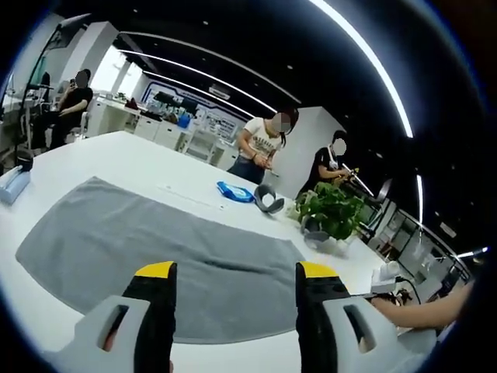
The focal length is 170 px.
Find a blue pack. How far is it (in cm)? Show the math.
Location: (237, 193)
Opposite edges: (217, 187), (253, 198)
Size in pixels = sqrt((253 - 217)**2 + (198 - 187)**2) = 38 px
Physical size ~ 17.9 cm
Depth = focal length * physical size / size in pixels = 170 * 17.9 / 38 = 80.1 cm
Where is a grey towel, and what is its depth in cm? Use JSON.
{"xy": [247, 306], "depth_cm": 23.8}
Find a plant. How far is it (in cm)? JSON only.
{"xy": [335, 209], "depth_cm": 67.5}
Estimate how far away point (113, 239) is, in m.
0.219
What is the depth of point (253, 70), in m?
3.296
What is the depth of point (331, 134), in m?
3.307
